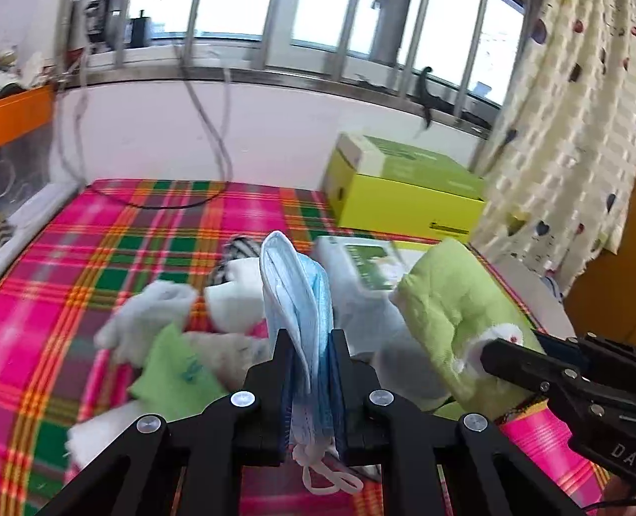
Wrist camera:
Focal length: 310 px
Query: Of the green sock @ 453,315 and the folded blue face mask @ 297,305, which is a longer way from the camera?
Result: green sock
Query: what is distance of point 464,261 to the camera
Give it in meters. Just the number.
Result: 0.163
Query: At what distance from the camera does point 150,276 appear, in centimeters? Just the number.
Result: 31.1
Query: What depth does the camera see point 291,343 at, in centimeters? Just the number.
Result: 10.5
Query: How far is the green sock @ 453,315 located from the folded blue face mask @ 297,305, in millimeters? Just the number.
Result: 94
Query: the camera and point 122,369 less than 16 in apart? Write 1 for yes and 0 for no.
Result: 1
